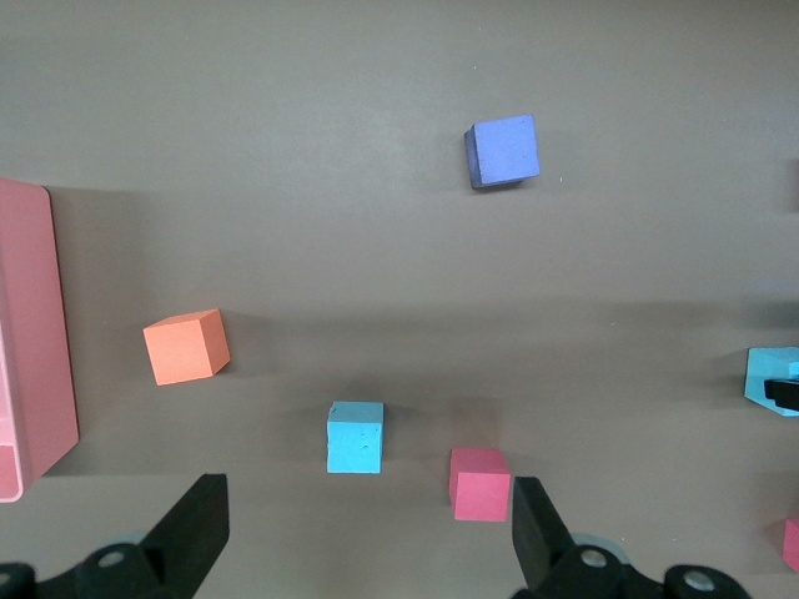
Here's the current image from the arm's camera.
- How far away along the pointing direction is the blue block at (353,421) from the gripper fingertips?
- ~34.4 cm
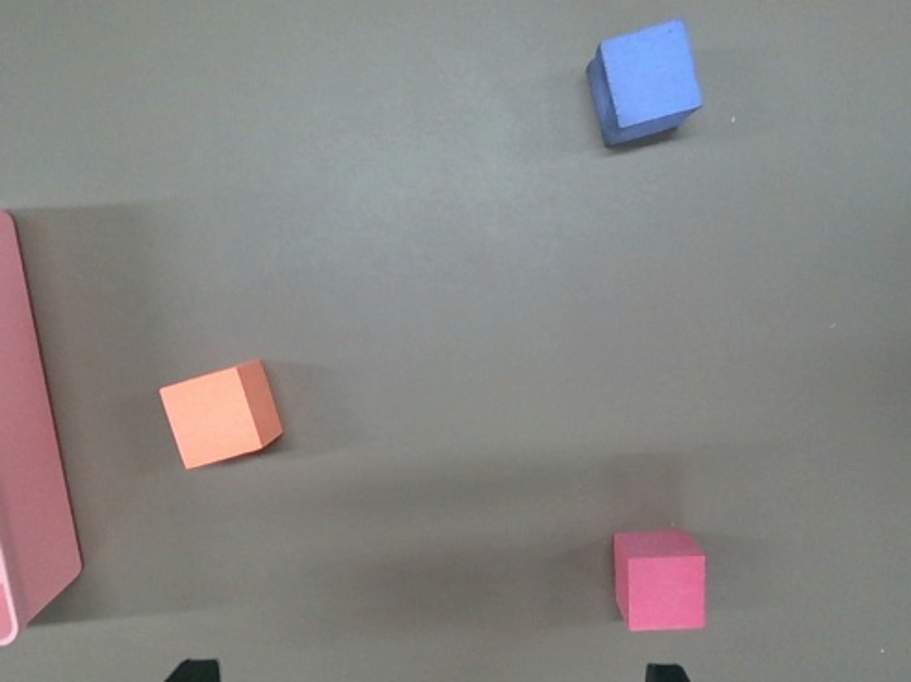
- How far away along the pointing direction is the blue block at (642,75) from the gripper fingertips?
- ~34.3 cm
